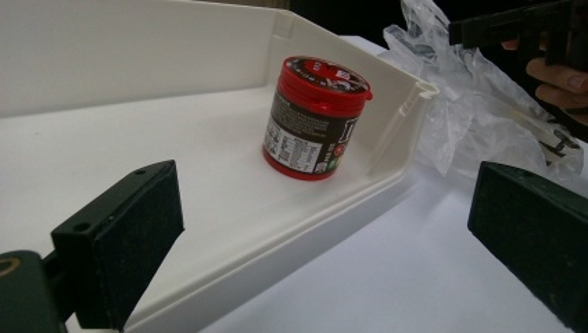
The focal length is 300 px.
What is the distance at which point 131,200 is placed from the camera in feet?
0.23

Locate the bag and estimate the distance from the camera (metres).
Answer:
(470, 118), 0.239 metres

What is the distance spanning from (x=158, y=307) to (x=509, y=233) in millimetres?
120

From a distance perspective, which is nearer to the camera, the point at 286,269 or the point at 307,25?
the point at 286,269

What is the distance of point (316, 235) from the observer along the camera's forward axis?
192 mm

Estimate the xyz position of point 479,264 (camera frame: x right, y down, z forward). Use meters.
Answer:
(0.129, 0.068, 0.206)

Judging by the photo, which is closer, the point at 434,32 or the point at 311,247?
the point at 311,247

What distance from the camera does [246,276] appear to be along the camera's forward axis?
6.28 inches

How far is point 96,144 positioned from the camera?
0.21 meters

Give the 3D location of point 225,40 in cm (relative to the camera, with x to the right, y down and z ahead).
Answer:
(-6.5, -12.0, 28.8)

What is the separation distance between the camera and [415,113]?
217 mm

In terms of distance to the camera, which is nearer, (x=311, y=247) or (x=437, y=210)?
(x=311, y=247)

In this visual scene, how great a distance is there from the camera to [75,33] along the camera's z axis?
0.21 meters

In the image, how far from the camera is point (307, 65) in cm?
21.3

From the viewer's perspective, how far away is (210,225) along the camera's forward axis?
0.18m

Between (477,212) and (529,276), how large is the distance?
0.02 meters

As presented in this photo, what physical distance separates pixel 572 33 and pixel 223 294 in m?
0.33

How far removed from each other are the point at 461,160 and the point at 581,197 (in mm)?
211

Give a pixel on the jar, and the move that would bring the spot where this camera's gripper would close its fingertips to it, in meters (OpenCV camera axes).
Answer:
(315, 118), offset (0.005, -0.038, 0.089)
